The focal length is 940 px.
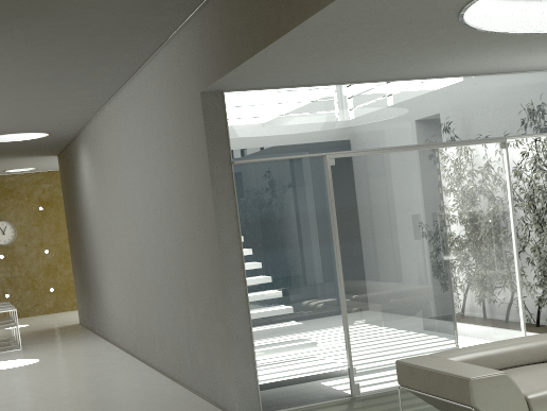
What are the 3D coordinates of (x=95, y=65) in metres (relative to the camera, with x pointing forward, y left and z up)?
(9.43, 1.73, 1.36)

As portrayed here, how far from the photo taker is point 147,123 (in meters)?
9.93

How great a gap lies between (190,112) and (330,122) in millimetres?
1200

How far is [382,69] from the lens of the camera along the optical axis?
7.62 m

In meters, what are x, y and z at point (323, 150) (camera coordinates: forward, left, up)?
(8.08, -0.43, 0.47)

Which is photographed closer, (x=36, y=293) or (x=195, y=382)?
(x=195, y=382)

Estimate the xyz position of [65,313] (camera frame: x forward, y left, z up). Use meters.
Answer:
(21.55, 4.75, -2.47)

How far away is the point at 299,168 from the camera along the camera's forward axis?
8007mm

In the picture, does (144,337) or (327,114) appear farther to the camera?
(144,337)

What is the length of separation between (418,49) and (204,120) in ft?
6.29

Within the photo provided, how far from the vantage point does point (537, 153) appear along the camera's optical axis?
9542 mm

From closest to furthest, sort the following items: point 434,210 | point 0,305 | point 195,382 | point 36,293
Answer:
1. point 434,210
2. point 195,382
3. point 0,305
4. point 36,293

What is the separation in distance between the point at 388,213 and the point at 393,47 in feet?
6.51

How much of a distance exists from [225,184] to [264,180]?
0.34 m

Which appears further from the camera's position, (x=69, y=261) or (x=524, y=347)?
(x=69, y=261)

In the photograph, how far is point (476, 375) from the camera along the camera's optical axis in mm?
5392

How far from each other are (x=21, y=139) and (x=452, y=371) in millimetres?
11059

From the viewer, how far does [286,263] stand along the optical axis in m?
7.93

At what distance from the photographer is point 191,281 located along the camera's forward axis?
29.1 feet

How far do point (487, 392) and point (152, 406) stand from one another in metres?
4.24

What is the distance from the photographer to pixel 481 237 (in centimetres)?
848

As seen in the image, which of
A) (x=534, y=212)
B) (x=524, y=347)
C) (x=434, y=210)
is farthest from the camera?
(x=534, y=212)

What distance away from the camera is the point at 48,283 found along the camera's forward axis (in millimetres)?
22019
